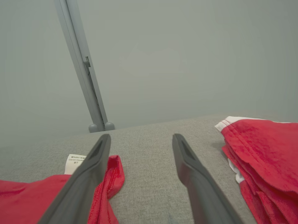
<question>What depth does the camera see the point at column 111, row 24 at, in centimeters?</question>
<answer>Approximately 51.5 centimeters</answer>
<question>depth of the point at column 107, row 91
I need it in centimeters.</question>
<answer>Approximately 59.6 centimeters</answer>
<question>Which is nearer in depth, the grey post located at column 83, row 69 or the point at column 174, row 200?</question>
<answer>The point at column 174, row 200</answer>
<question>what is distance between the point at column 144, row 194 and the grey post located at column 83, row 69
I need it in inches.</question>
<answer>Approximately 20.7 inches</answer>
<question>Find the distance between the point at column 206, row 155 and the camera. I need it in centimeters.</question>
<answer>Approximately 21.5 centimeters</answer>
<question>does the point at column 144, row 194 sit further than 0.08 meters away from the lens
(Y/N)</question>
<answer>Y</answer>
